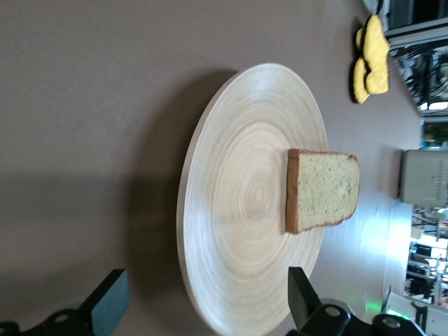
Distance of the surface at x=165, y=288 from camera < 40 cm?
Yes
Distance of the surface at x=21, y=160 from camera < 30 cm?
Yes
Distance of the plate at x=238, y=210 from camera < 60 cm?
Yes
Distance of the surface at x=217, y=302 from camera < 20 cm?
No
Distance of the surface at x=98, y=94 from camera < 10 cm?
No
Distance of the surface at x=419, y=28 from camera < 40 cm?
No
